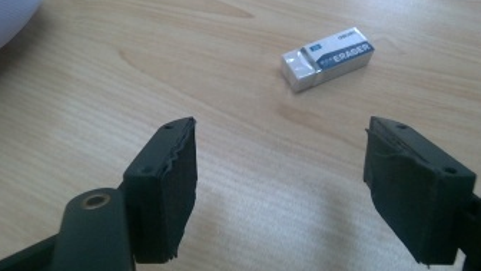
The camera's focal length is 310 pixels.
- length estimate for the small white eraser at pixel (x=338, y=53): 4.4 centimeters
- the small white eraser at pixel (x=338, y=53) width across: 1.9 centimeters
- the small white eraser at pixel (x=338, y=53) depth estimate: 14.8 centimeters
